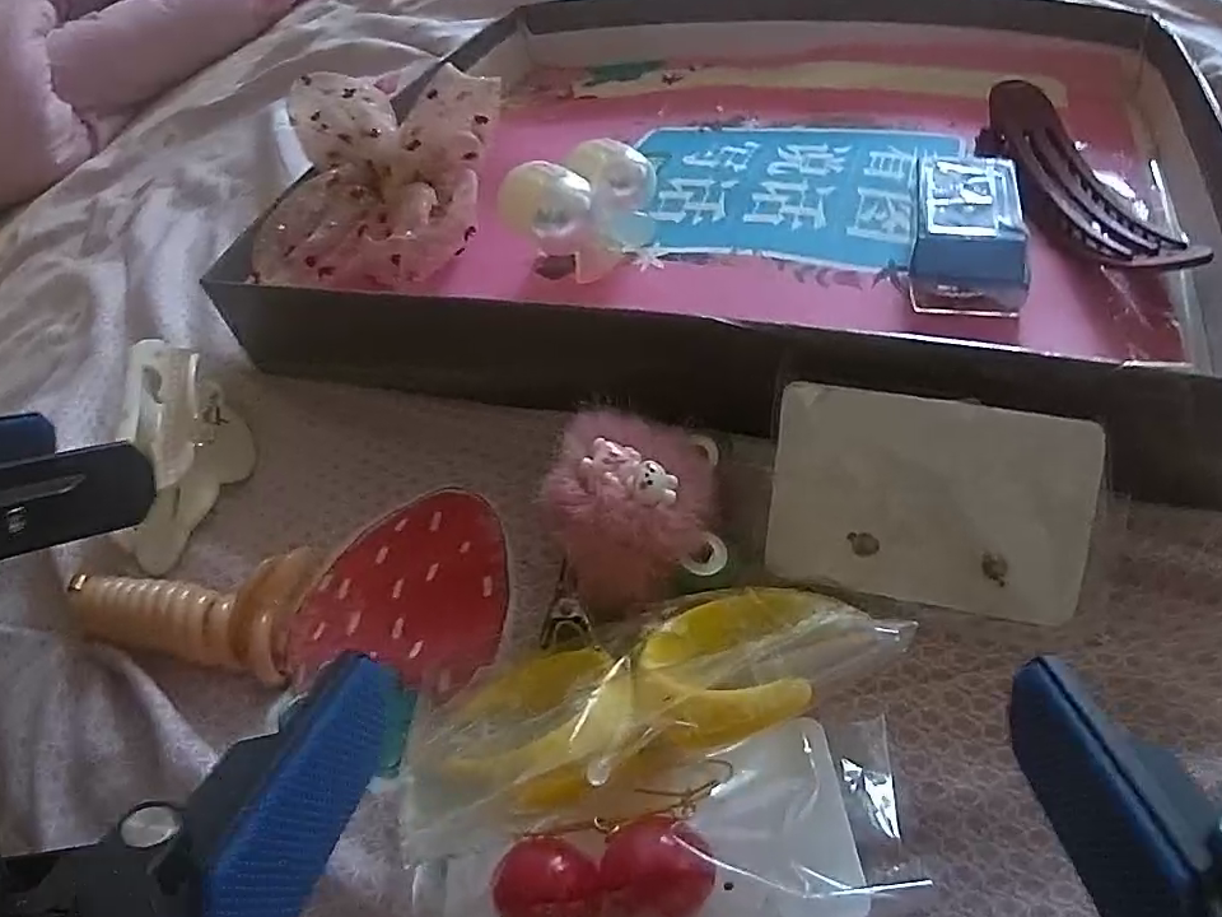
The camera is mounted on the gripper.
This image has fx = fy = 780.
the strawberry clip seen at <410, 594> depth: 16.5 cm
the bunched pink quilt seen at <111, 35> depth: 53.4 cm
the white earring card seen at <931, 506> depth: 14.3 cm
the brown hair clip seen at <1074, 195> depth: 21.2 cm
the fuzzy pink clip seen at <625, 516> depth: 14.1 cm
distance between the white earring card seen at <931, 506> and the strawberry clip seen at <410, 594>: 11.3 cm
